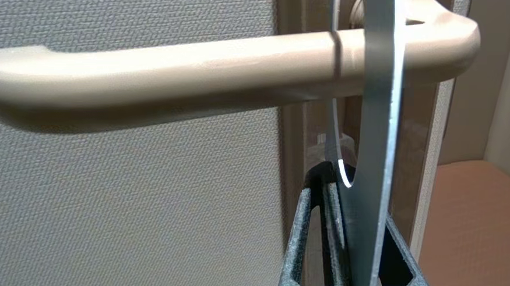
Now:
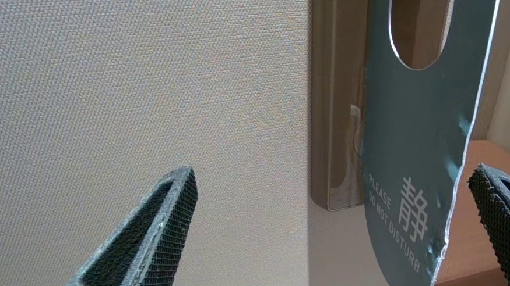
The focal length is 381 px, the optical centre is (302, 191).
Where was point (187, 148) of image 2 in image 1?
[140, 241]
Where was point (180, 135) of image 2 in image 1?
[130, 228]
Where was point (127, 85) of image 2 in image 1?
[60, 180]
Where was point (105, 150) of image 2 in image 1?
[39, 251]
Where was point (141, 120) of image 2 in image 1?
[81, 216]
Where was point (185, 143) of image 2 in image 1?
[137, 236]
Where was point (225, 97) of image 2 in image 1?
[181, 184]
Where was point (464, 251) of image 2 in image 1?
out of view
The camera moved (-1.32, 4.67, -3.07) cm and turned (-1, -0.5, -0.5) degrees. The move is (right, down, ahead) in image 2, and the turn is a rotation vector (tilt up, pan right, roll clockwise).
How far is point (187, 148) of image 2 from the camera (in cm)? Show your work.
Same point in image 1: (140, 241)
Lens distortion: small
Corrected for the turn = (140, 241) rotated by (1, 0.5, 0.5) degrees = (144, 233)
Parallax in y = 233 - 148 = 85 px
Pixels from centre = 233 - 191 = 42 px
Depth = (focal length × move down - pixels from centre × move ahead) / parallax = (381 × 4.67 - 42 × (-3.07)) / 85 = (1779.27 - (-128.94)) / 85 = 1908.21 / 85 = 22.4 cm
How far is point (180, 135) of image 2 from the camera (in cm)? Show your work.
Same point in image 1: (130, 228)
Lens distortion: small
Corrected for the turn = (130, 228) rotated by (1, 0.5, 0.5) degrees = (134, 220)
Parallax in y = 220 - 135 = 85 px
Pixels from centre = 220 - 191 = 29 px
Depth = (focal length × move down - pixels from centre × move ahead) / parallax = (381 × 4.67 - 29 × (-3.07)) / 85 = (1779.27 - (-89.03)) / 85 = 1868.3 / 85 = 22.0 cm
